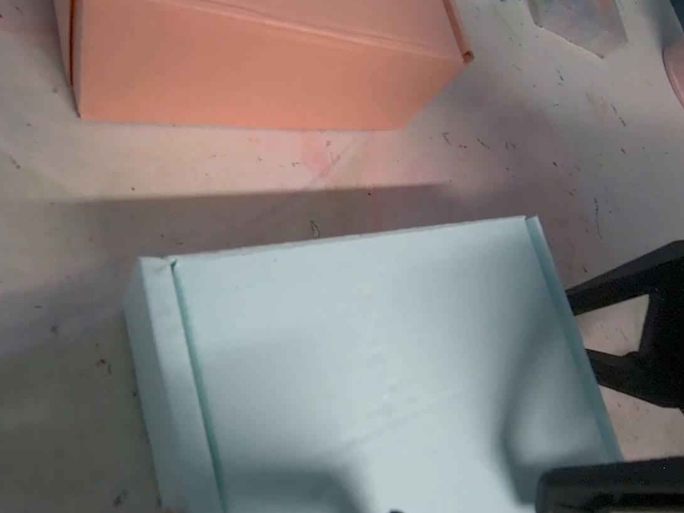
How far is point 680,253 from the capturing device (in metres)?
0.190

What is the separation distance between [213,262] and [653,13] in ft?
2.050

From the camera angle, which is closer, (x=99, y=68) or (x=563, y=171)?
(x=99, y=68)

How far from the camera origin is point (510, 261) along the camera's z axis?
0.165m

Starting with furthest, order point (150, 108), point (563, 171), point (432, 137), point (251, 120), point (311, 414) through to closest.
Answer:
1. point (563, 171)
2. point (432, 137)
3. point (251, 120)
4. point (150, 108)
5. point (311, 414)

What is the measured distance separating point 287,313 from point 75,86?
94 millimetres

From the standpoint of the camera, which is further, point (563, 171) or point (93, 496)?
point (563, 171)

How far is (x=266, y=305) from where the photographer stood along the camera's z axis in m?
0.100

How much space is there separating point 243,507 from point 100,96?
11.7 cm

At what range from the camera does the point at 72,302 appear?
11.2 cm

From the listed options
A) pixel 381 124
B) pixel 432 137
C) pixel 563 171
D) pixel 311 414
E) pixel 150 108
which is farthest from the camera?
pixel 563 171

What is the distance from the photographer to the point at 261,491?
0.280 feet

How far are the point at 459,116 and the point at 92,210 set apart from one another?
0.204 metres

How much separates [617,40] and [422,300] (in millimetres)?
371

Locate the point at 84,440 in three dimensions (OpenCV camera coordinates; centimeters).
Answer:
(-7.0, 4.6, 10.3)

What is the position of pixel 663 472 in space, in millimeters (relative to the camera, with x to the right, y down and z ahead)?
(77, 50, 113)

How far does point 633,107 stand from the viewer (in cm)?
42.1

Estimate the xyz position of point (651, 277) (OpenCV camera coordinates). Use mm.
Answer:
(121, 9, 189)

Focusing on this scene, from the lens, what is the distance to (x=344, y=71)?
16.3 cm

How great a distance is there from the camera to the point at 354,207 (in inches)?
7.39

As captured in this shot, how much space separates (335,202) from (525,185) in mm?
147

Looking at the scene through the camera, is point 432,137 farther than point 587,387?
Yes

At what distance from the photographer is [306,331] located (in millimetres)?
105
